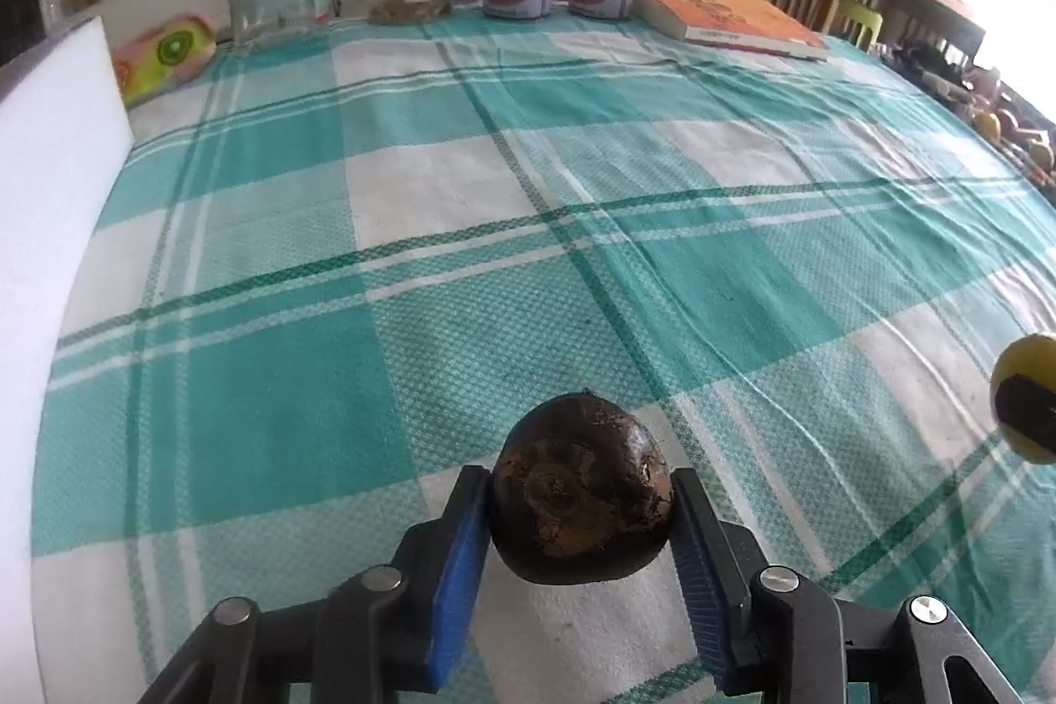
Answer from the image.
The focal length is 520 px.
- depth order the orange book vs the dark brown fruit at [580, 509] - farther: the orange book
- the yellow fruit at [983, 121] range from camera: 0.581 m
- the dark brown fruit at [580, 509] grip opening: 0.037 m
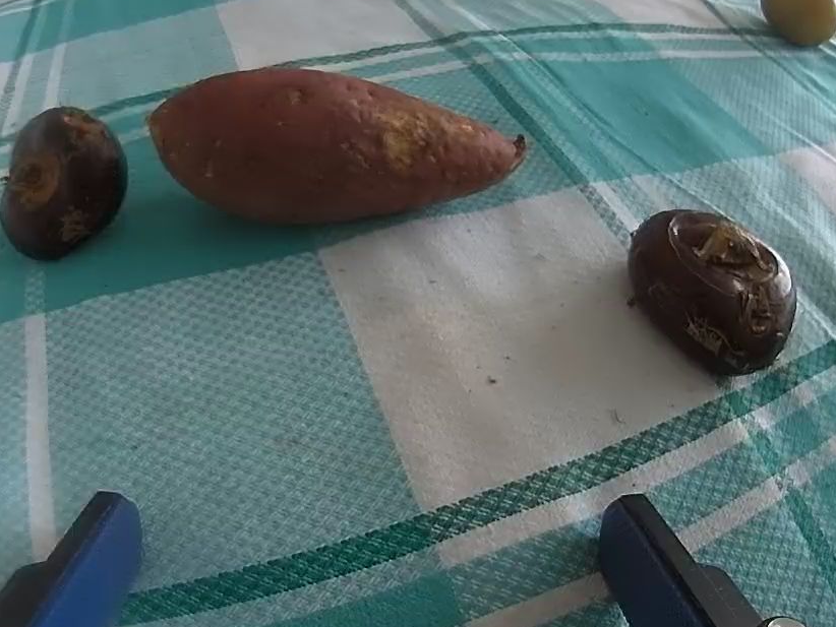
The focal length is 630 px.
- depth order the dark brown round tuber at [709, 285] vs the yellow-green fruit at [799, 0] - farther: the yellow-green fruit
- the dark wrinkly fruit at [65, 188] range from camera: 0.147 m
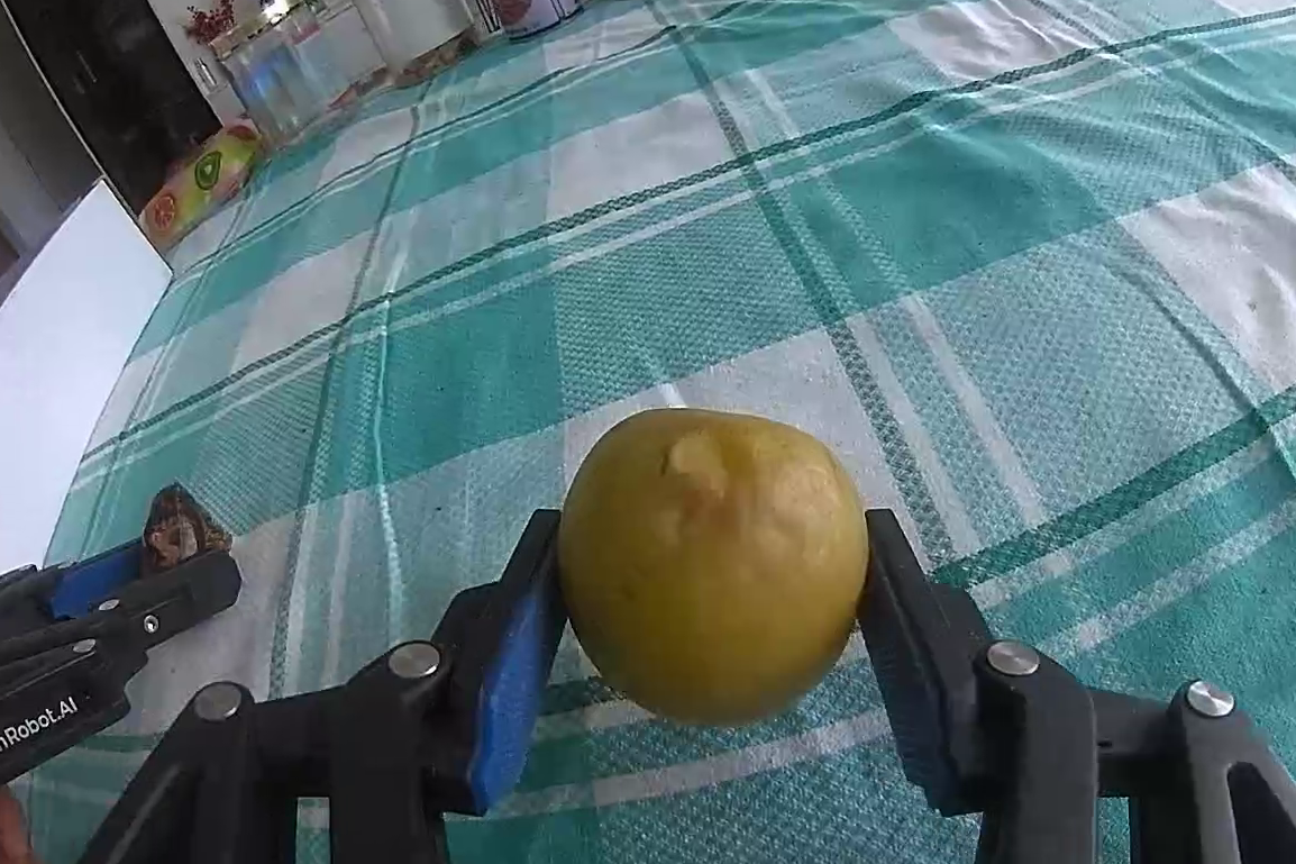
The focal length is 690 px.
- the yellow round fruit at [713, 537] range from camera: 0.089 m
